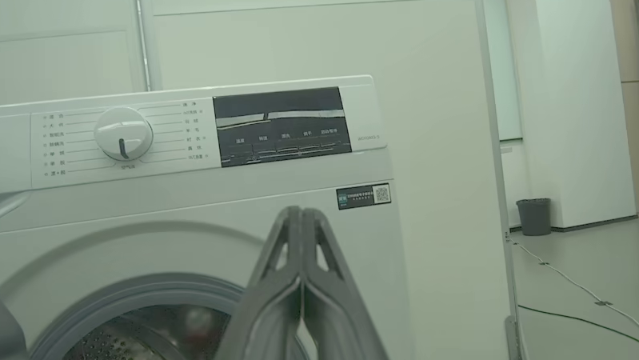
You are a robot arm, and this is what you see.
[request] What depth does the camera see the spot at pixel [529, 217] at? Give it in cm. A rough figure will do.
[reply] About 328cm from the camera.
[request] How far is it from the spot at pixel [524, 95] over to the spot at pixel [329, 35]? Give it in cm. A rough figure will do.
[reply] It's about 297cm.
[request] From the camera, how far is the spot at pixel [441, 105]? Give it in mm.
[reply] Close to 1116mm.
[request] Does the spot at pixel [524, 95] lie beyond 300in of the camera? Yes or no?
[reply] no
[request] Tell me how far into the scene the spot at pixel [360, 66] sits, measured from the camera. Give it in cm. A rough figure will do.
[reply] The camera is 106cm from the spot at pixel [360, 66].
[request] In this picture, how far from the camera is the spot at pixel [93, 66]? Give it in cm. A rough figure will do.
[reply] I'd estimate 90cm.
